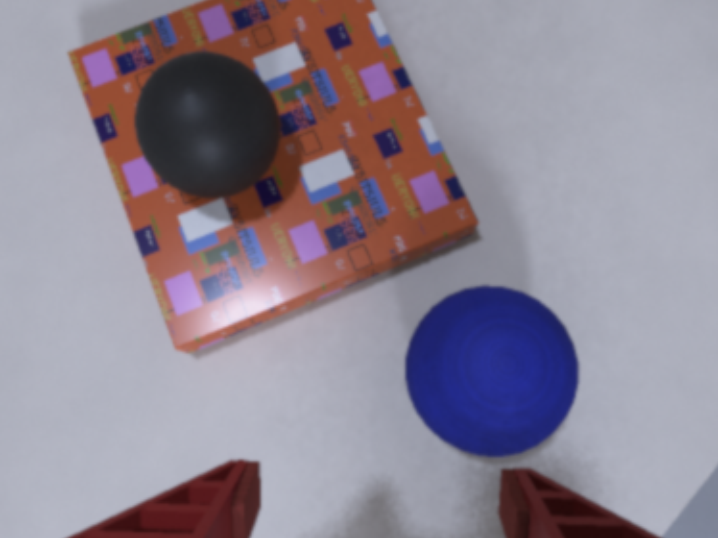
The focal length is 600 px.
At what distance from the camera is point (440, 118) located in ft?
0.98

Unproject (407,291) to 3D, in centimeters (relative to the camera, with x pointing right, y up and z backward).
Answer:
(2.3, -1.0, -27.8)

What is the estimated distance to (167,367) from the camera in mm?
272

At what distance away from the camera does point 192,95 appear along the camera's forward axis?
217mm

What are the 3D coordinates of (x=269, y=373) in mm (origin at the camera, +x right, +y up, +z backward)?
(-40, -47, -271)

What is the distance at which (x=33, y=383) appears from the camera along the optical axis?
0.27 meters

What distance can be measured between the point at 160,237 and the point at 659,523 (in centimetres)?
24.8

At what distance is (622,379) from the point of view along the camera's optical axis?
0.27m

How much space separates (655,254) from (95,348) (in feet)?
0.86

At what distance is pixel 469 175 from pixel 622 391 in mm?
121

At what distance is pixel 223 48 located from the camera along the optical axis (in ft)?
0.93

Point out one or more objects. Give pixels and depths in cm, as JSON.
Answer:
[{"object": "ball", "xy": [492, 371], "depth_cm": 20.4}, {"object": "box", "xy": [327, 175], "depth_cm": 27.0}]

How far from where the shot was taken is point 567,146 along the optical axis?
0.29m

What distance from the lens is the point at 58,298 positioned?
28.1 centimetres
